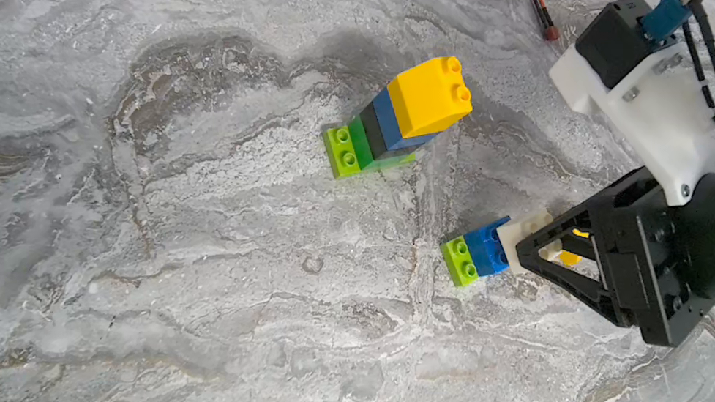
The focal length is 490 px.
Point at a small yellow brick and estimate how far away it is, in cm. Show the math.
Position in the image: (428, 91)
Edges: (393, 109), (465, 86)
Size in the image = sqrt((465 - 393)^2 + (109 - 86)^2) = 76 px
Actual size: about 4.1 cm
Depth = focal length * actual size / size in the image = 490 * 4.1 / 76 = 26.4 cm
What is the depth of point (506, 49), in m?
0.436
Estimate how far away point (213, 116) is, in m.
0.308
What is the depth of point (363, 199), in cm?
34.1
